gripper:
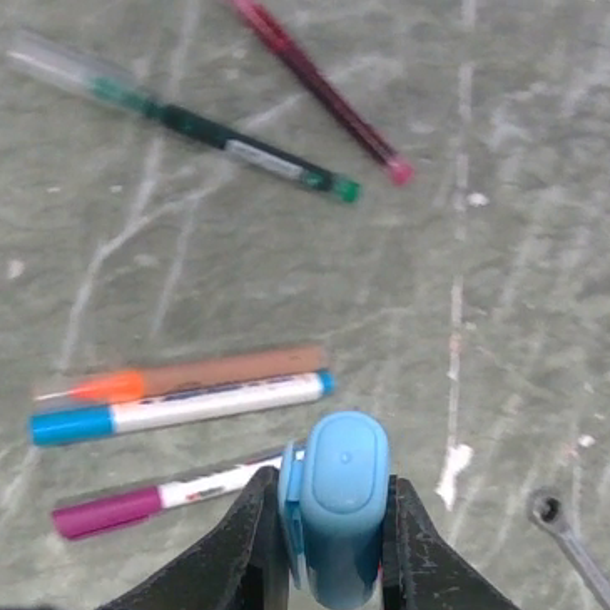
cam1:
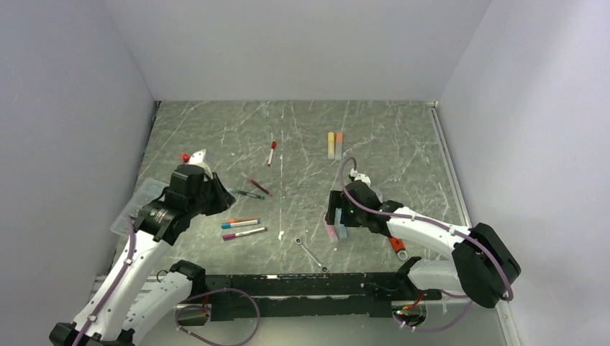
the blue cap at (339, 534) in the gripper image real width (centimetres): 1.7
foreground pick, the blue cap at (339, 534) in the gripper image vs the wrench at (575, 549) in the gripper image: blue cap
